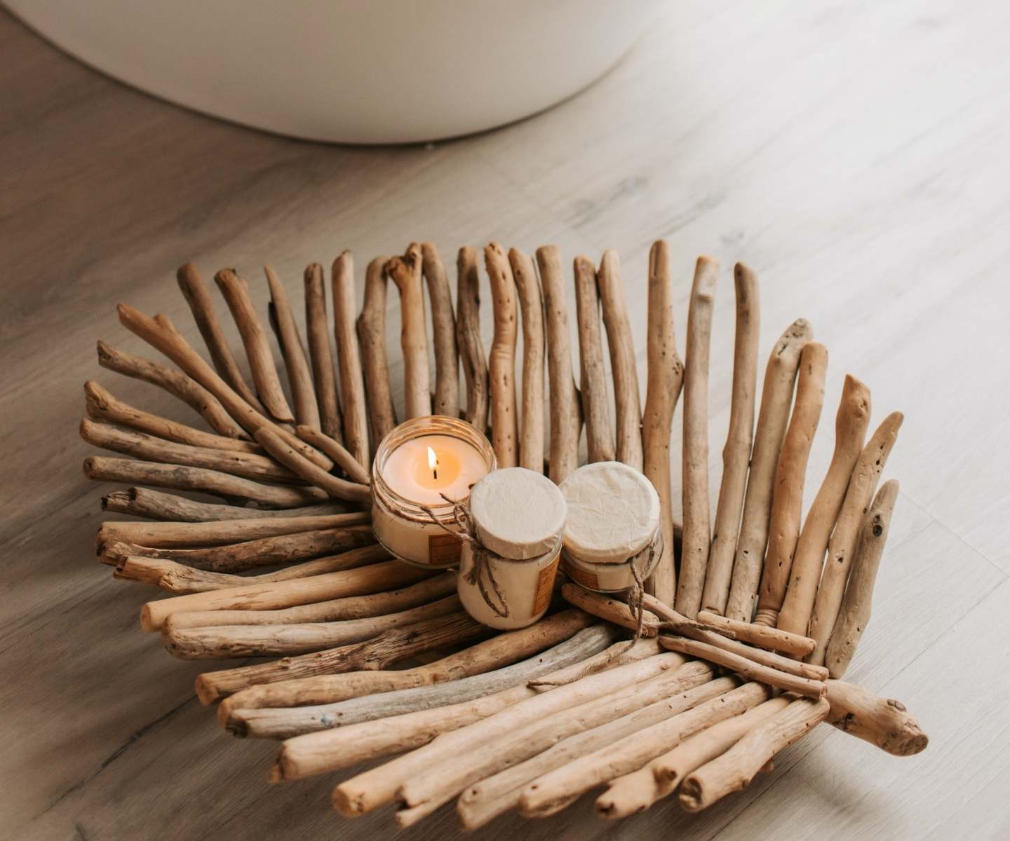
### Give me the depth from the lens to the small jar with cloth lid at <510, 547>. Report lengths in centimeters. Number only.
99.5

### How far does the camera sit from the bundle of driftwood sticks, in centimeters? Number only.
105.4

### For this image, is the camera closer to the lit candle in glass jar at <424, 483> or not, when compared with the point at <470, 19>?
Yep

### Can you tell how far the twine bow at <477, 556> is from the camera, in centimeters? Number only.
101.7

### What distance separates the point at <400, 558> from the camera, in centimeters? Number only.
108.6

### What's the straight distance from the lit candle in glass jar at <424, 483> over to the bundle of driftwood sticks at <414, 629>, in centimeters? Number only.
9.3

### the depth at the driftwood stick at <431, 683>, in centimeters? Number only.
102.7

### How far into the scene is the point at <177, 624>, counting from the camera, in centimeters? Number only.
99.8

